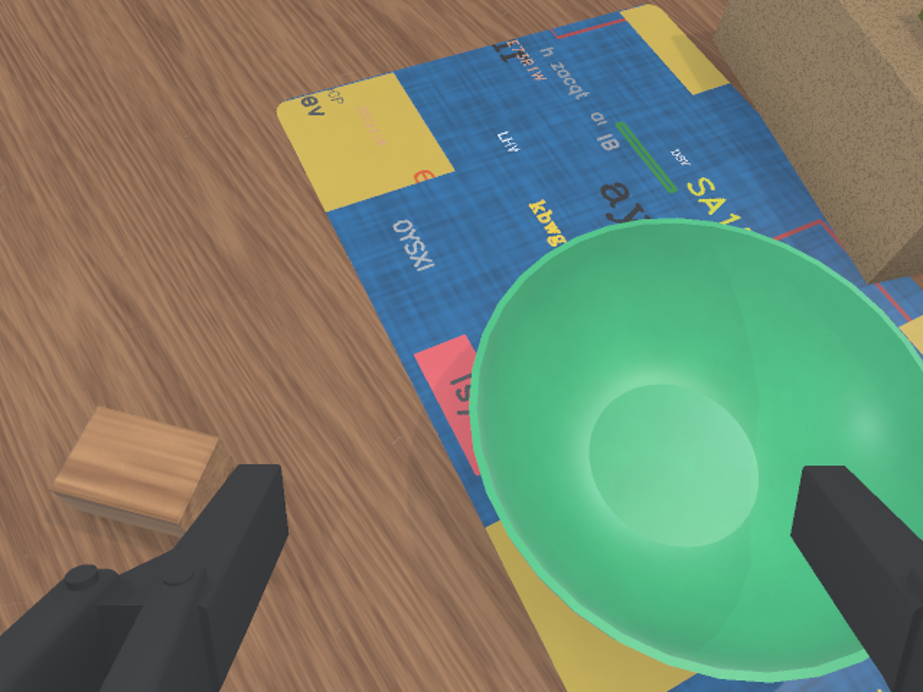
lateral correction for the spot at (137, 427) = left
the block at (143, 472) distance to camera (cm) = 28.2
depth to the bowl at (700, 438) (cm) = 33.5
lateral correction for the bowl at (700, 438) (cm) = right 8.8
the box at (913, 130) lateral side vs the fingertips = right
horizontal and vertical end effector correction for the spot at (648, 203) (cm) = right 8.0 / up 1.4
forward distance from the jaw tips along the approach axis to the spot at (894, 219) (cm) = 23.4
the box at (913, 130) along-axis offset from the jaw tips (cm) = 22.8
